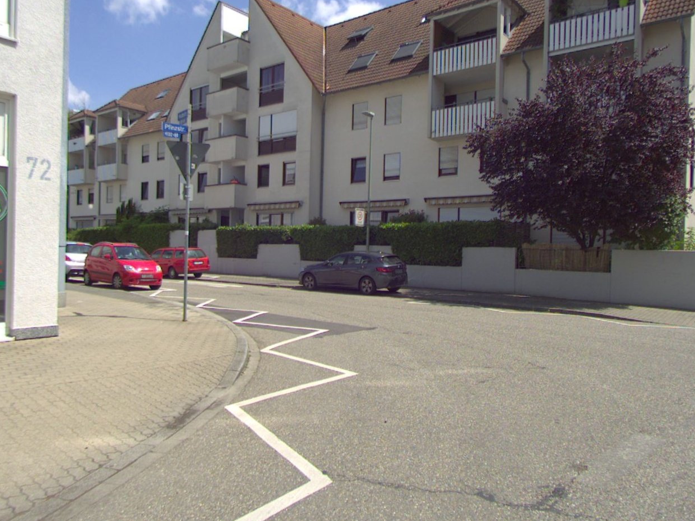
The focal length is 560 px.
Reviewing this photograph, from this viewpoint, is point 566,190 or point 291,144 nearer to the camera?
point 566,190

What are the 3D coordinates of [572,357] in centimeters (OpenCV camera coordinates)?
(322, 135, 838)

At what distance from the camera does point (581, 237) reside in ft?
61.9

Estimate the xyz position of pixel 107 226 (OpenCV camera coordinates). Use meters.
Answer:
(-16.06, -2.17, 36.03)

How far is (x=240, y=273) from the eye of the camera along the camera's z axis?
2750cm

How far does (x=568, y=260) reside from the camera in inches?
759

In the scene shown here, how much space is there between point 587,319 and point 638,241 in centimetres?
533

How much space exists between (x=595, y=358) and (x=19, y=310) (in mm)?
8243

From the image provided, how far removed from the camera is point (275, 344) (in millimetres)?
8804

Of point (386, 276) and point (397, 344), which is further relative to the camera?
point (386, 276)

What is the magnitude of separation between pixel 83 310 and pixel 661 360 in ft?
33.2

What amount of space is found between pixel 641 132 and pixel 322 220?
50.8ft

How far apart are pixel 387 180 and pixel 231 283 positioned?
953cm

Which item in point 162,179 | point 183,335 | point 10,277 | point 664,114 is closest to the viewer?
point 10,277

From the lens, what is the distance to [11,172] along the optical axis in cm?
751

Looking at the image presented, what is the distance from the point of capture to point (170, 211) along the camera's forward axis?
36273mm

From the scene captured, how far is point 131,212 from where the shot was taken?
40.6 metres

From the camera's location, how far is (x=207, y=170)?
34385mm

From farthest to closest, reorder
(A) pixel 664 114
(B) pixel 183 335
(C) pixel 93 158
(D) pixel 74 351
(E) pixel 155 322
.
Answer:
1. (C) pixel 93 158
2. (A) pixel 664 114
3. (E) pixel 155 322
4. (B) pixel 183 335
5. (D) pixel 74 351

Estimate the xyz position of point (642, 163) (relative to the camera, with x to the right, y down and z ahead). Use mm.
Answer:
(9060, -2896, 18139)

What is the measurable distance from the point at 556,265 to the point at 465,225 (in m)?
3.39

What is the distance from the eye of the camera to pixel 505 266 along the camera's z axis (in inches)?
802

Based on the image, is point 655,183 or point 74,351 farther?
point 655,183
